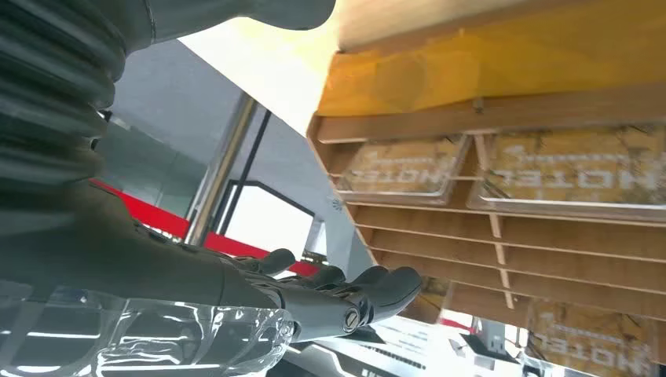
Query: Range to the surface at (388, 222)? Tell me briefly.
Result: Close to 8.5 in.
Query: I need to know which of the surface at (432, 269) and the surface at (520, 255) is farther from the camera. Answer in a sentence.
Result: The surface at (432, 269) lies farther out.
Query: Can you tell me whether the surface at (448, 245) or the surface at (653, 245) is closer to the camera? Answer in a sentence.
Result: It looks like the surface at (653, 245) is nearer.
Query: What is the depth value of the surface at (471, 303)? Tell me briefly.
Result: Roughly 9.0 in from the viewpoint.
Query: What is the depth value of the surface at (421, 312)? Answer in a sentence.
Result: I'd estimate 8.6 in.
